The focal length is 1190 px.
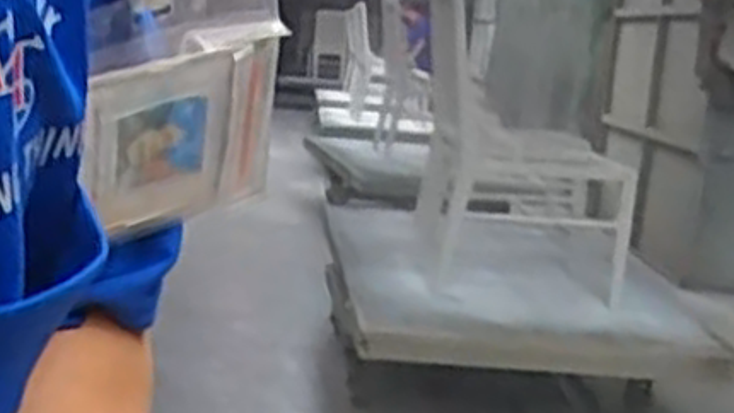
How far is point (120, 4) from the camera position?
0.37 meters

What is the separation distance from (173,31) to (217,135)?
4.0 cm

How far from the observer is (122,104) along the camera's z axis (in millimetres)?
372

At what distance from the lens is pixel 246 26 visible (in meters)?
0.40

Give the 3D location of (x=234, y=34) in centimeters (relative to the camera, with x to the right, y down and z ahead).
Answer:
(-4.4, -5.6, 39.4)

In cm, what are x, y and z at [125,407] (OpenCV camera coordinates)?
(-8.5, 7.1, 41.5)

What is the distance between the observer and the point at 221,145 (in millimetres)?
410

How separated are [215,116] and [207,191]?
0.102ft

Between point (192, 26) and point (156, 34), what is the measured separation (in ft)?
0.05

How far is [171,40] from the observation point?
1.267ft

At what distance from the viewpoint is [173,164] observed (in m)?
0.40

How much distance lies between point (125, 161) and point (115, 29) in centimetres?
4.3

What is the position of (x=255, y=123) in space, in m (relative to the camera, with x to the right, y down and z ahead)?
(-0.039, -0.029, 0.419)

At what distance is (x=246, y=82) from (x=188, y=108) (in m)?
0.02

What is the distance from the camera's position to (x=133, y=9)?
37.0cm

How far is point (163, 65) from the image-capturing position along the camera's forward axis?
1.235 feet

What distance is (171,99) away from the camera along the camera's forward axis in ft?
1.27
